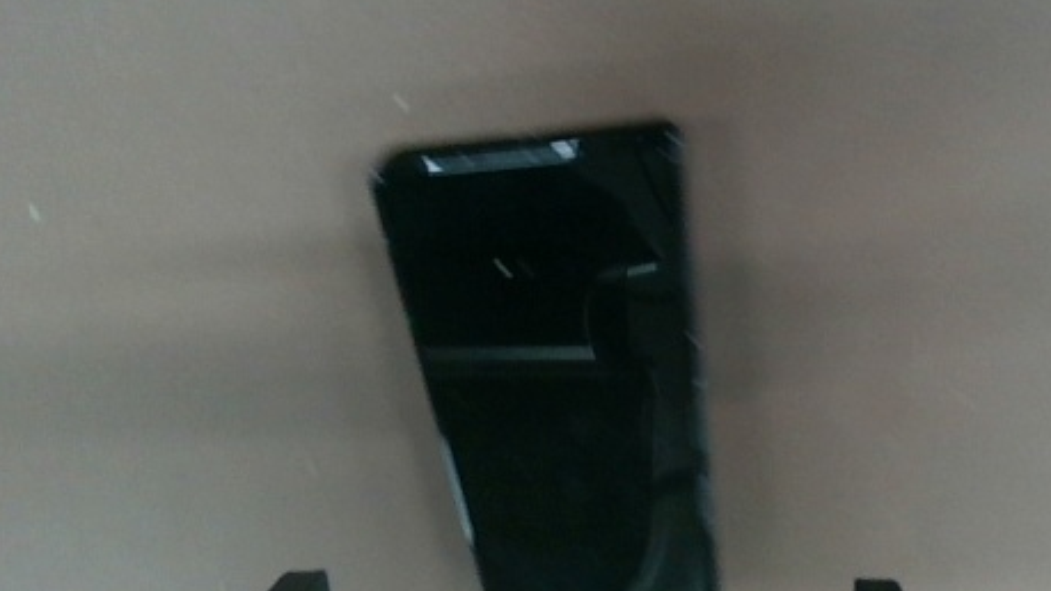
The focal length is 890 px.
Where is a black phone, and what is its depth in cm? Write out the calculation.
Pixel: (539, 248)
Opposite edges: (428, 388), (700, 366)
Span in pixels = √((700 - 428)² + (388 - 366)²) = 273 px
Actual span ≈ 7.0 cm
Depth = focal length × actual span / span in pixels = 890 × 7.0 / 273 = 22.8 cm
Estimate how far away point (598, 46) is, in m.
0.20
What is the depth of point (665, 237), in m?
0.21
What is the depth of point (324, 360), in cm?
23.5
